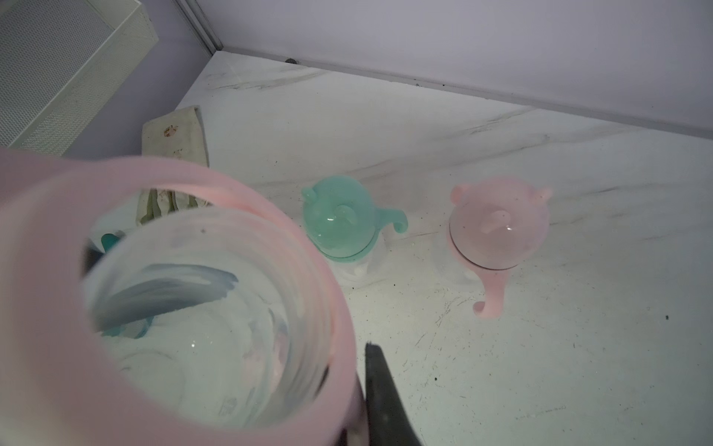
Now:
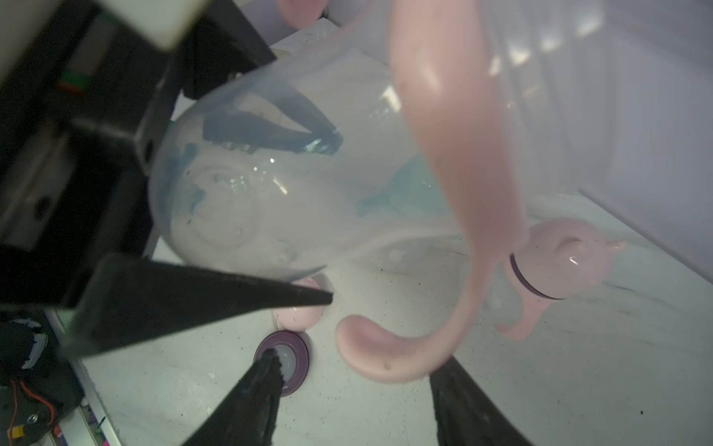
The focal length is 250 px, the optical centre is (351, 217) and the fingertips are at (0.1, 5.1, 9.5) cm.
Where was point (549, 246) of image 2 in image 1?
[474, 224]
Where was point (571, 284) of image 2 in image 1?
[515, 250]
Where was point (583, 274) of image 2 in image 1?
[521, 236]
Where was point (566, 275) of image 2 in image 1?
[505, 245]
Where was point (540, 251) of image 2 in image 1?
[469, 230]
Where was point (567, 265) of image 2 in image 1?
[502, 234]
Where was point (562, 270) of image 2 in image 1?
[499, 242]
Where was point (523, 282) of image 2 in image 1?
[473, 263]
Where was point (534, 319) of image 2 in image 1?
[500, 292]
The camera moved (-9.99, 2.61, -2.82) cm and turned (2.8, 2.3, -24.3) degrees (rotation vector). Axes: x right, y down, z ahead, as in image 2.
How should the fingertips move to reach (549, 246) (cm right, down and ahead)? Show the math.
Match in image 1: (474, 224)
Lens distortion: small
With the camera's turn undone = (474, 224) rotated by (-2.8, -2.3, 24.3) degrees = (447, 283)
Parallax in x = 447 − 549 = -102 px
Pixels from centre = 447 − 351 = 96 px
Depth = (focal length × move right − pixels from centre × move ahead) ÷ parallax = (250 × (-9.99) − 96 × (-2.82)) ÷ (-102) = (-2497.5 − (-270.72)) ÷ (-102) = -2226.78 ÷ (-102) = 21.8 cm
Right of the camera = (x − centre x) × depth ÷ focal length = (549 − 351) × 21.8 ÷ 250 = 17.3 cm
Down from the camera = (y − centre y) × depth ÷ focal length = (246 − 217) × 21.8 ÷ 250 = 2.5 cm
From the fingertips = (right, down, depth) − fingertips = (17.3, 2.5, 21.8) − (0.1, 5.1, 9.5) = (17.2, -2.6, 12.3) cm
Between the fingers? no
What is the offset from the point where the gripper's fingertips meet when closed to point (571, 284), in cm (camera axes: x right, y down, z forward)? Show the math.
Match in image 1: (515, 250)
Lens distortion: small
With the camera's turn undone = (515, 250) rotated by (-2.8, -2.3, 24.3) degrees = (473, 323)
Parallax in x = 473 − 571 = -98 px
Pixels from centre = 473 − 351 = 122 px
Depth = (focal length × move right − pixels from centre × move ahead) ÷ parallax = (250 × (-9.99) − 122 × (-2.82)) ÷ (-98) = (-2497.5 − (-344.04)) ÷ (-98) = -2153.46 ÷ (-98) = 22.0 cm
Right of the camera ≈ 19.4 cm
Down from the camera ≈ 5.5 cm
From the fingertips = (right, down, depth) − fingertips = (19.4, 5.5, 22.0) − (0.1, 5.1, 9.5) = (19.3, 0.4, 12.5) cm
Between the fingers? no
